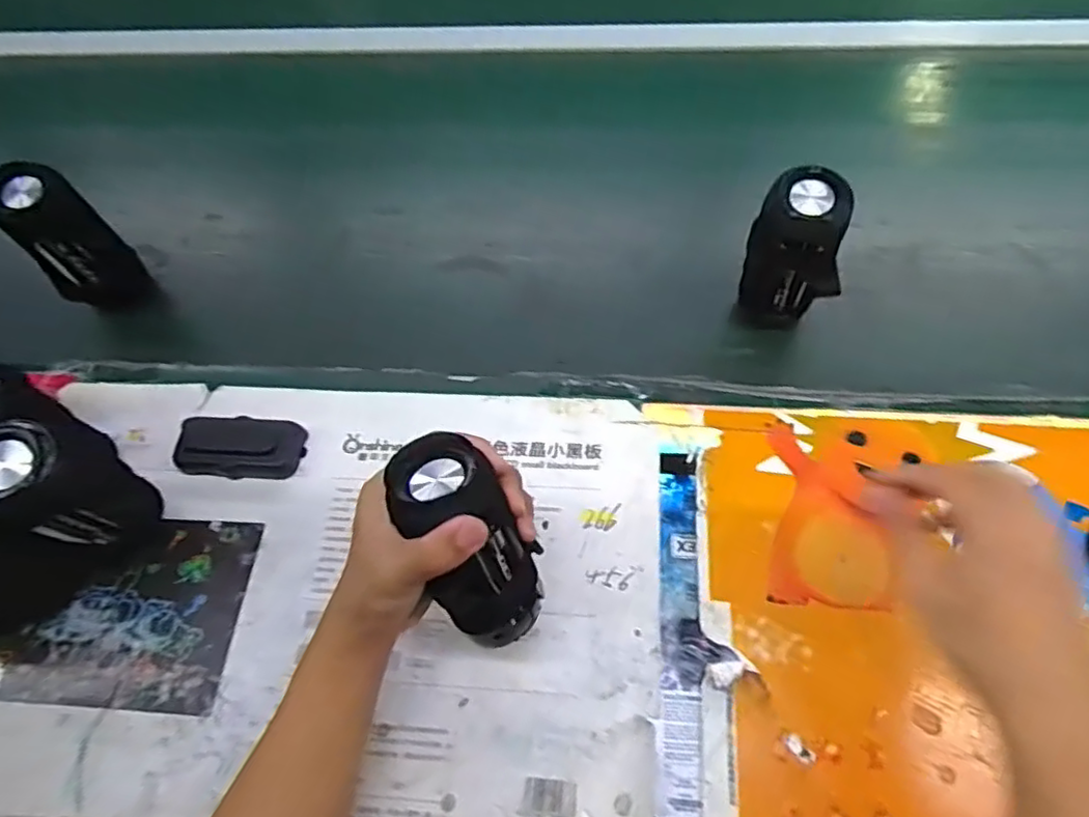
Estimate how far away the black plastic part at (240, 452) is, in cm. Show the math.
Endpoints: (177, 441), (305, 453)
Actual size ~ 11.1 cm
Apparent size = sqrt((305 - 177)**2 + (453 - 441)**2) = 129 px
Focal length ~ 670 px
Depth = focal length * actual size / apparent size = 670 * 11.1 / 129 = 57.7 cm
